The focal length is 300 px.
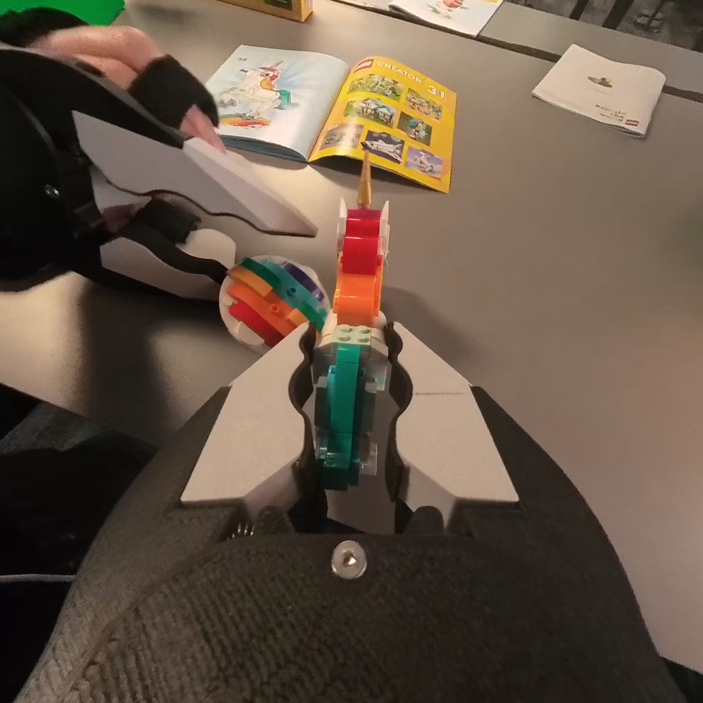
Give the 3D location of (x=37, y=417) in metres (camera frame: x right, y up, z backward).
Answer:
(-0.268, -0.057, -0.257)

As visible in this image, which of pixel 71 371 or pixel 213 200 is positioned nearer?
pixel 213 200

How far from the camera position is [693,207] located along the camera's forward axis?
27.6 cm

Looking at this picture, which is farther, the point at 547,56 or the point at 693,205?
the point at 547,56

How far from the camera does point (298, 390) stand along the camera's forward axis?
0.100m

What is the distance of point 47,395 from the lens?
156 mm

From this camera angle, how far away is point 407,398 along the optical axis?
0.094 metres

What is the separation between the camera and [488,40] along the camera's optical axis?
0.406 metres

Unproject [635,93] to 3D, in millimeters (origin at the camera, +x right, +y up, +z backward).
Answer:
(342, 309, -360)

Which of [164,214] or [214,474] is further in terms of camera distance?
[164,214]

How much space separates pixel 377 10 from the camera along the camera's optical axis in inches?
16.18

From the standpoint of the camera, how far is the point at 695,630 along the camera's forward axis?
13.4 cm

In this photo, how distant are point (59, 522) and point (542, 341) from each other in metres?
0.292

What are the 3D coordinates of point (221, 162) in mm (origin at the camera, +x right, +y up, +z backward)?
(-56, 82, -131)

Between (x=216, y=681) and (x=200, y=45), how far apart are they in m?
0.495

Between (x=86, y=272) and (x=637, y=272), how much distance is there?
0.376 meters

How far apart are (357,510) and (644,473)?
160 mm

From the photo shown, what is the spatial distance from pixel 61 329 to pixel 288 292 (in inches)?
5.23

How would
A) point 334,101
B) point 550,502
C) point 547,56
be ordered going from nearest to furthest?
point 550,502 → point 334,101 → point 547,56

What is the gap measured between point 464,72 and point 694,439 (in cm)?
42.7

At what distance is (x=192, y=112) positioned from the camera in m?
0.141

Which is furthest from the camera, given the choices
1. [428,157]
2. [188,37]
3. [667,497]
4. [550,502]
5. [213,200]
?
[188,37]

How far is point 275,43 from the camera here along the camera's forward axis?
0.345 meters
